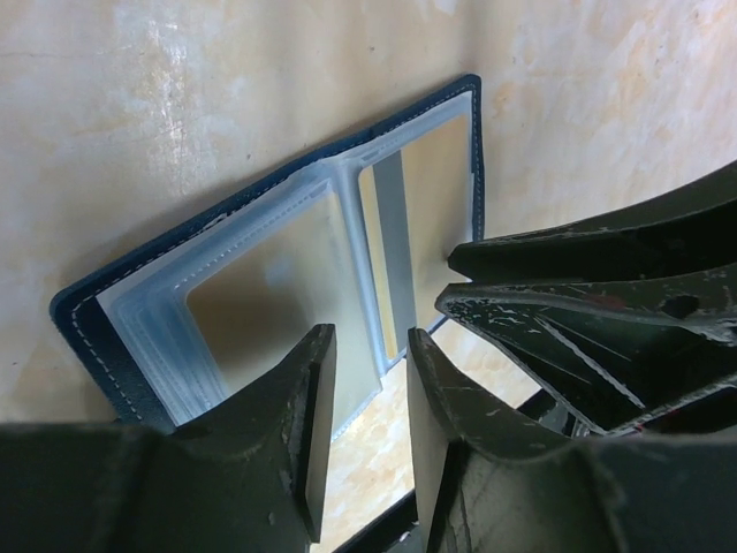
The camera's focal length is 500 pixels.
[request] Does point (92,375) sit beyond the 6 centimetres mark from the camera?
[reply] Yes
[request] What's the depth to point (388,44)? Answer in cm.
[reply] Looks like 15.4 centimetres.
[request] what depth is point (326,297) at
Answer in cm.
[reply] Its depth is about 16.8 centimetres.
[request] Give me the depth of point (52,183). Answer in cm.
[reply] The depth is 10.6 centimetres.
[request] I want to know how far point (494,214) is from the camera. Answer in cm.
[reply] I'd estimate 23.2 centimetres.
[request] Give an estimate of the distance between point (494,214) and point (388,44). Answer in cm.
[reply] About 10.4 centimetres, straight-line.
